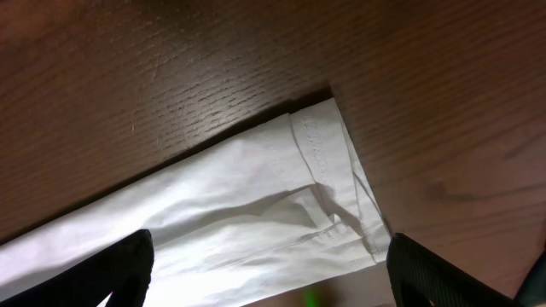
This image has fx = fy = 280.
From where the picture was taken, the white cloth seen at (x=258, y=214) is about 19.7 cm away.
